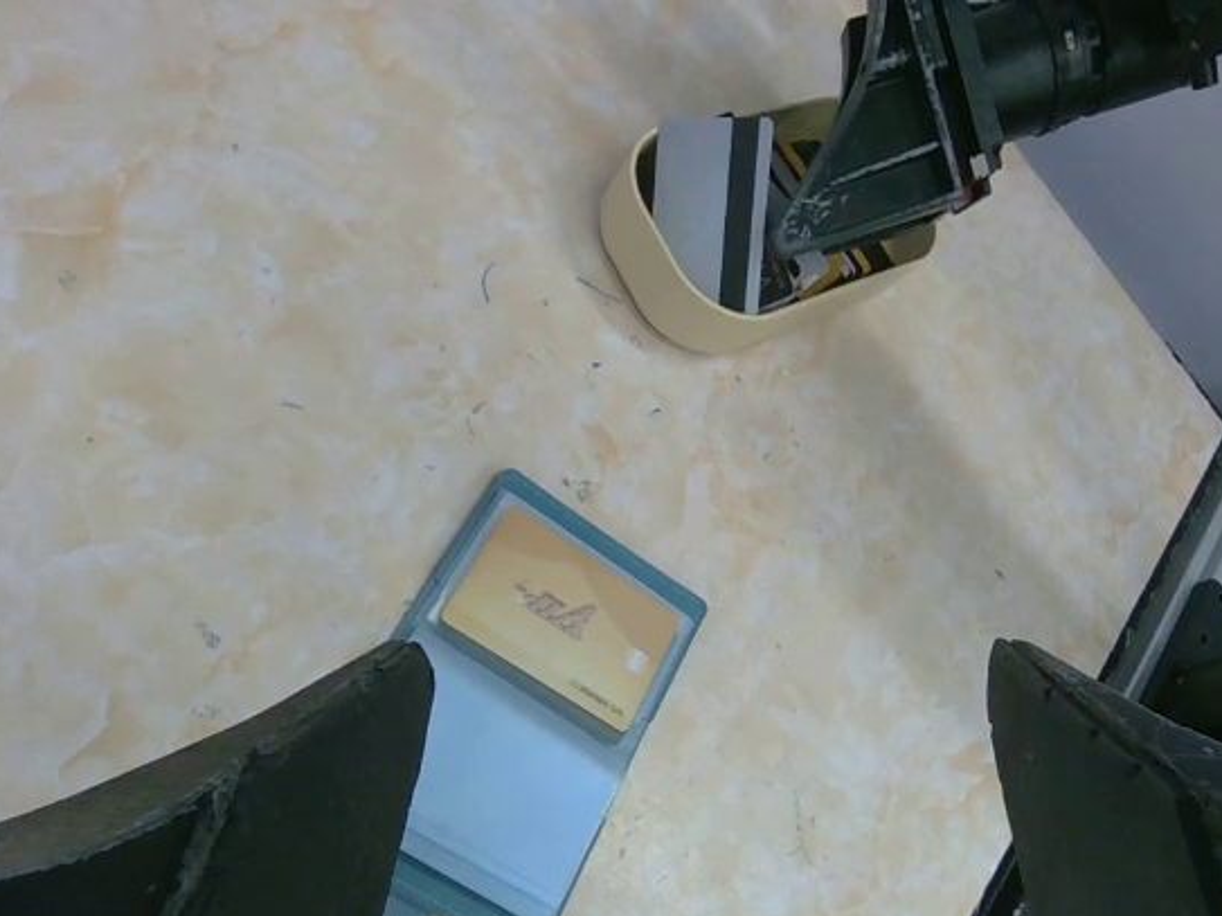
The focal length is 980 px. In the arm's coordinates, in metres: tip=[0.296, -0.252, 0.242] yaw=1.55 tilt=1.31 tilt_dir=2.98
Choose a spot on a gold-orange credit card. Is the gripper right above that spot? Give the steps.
Gold-orange credit card: pixel (572, 624)
Spot straight below the gripper: (404, 826)
Gap right in the picture: about 0.054 m
Gap up in the picture: about 0.079 m
Picture right, in the arm's axes = (cos(yaw), sin(yaw)) = (cos(1.55), sin(1.55)) = (0.021, 1.000)
Picture up, in the arm's axes = (-sin(yaw), cos(yaw)) = (-1.000, 0.021)
Move = gap right * picture right + gap up * picture up = 0.054 * (0.021, 1.000) + 0.079 * (-1.000, 0.021) = (-0.078, 0.056) m
Target = tip + move = (0.296, -0.252) + (-0.078, 0.056) = (0.218, -0.196) m
Length of the move = sqrt((-0.078)^2 + 0.056^2) = 0.096 m
Lined up (within 0.02 m)? 0.096 >= 0.02, so no
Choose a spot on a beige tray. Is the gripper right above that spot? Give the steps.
Beige tray: pixel (692, 320)
Spot straight below the gripper: (404, 826)
Gap right in the picture: about 0.097 m
Gap up in the picture: about 0.227 m
Picture right, in the arm's axes = (cos(yaw), sin(yaw)) = (cos(1.55), sin(1.55)) = (0.021, 1.000)
Picture up, in the arm's axes = (-sin(yaw), cos(yaw)) = (-1.000, 0.021)
Move = gap right * picture right + gap up * picture up = 0.097 * (0.021, 1.000) + 0.227 * (-1.000, 0.021) = (-0.225, 0.102) m
Target = tip + move = (0.296, -0.252) + (-0.225, 0.102) = (0.071, -0.150) m
Length of the move = sqrt((-0.225)^2 + 0.102^2) = 0.247 m
Lined up (within 0.02 m)? 0.247 >= 0.02, so no
